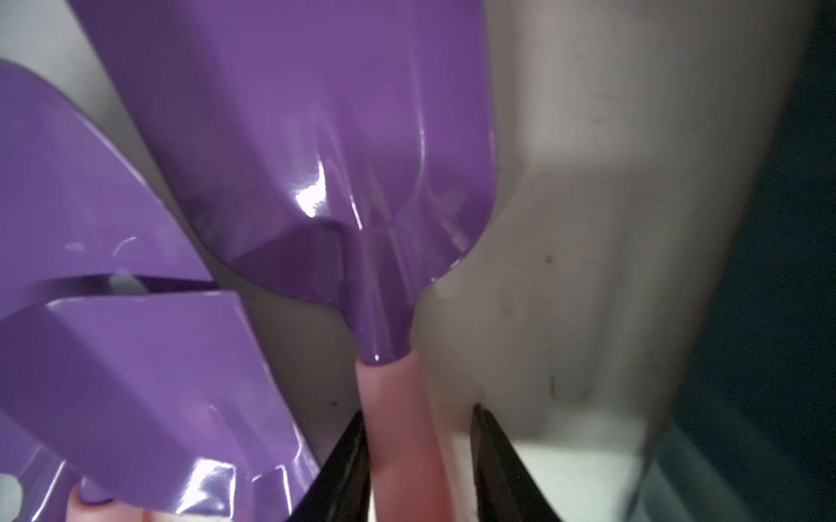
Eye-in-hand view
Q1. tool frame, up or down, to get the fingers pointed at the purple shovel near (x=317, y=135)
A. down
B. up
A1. B. up

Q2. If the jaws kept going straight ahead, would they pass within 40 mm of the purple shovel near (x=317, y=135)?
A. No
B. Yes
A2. A. No

